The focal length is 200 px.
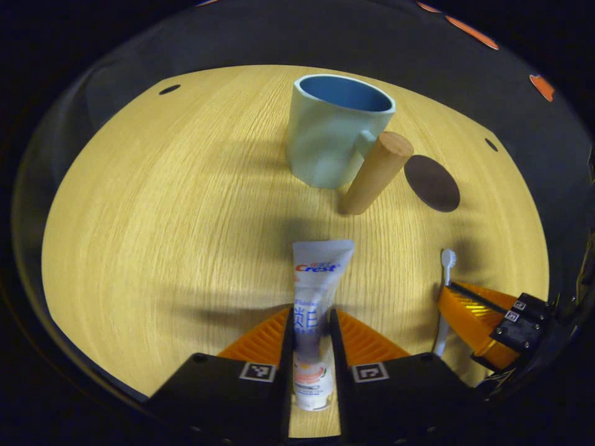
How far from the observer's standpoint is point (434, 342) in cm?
14.0

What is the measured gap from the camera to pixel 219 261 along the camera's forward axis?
17.0cm

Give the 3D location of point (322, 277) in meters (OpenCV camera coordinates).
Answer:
(0.018, 0.045, 0.140)

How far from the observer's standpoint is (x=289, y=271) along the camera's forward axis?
0.556 ft

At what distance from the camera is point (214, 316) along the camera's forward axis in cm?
14.8

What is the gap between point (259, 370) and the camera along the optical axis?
0.203 feet

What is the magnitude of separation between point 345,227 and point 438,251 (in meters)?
0.12

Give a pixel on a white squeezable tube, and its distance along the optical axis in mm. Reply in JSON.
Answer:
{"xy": [313, 310], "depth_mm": 125}

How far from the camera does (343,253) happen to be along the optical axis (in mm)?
156

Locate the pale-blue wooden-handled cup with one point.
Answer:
(336, 133)

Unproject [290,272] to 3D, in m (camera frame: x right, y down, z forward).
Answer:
(-0.007, 0.050, 0.169)

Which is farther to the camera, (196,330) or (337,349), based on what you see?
(196,330)

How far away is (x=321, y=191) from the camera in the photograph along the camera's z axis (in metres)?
0.21

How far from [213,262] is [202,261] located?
12 millimetres

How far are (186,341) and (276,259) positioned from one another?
13.2 centimetres

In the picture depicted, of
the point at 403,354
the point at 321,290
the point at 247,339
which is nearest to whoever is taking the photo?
the point at 403,354

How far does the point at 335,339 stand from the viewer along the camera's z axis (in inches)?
3.86

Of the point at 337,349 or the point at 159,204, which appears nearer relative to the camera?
the point at 337,349

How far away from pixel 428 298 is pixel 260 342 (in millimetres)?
175
